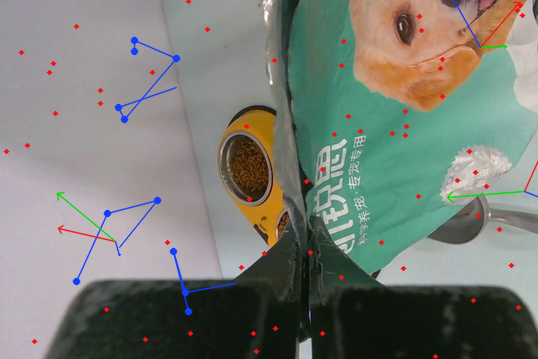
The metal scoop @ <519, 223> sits 294 millimetres from the gripper's fingertips.
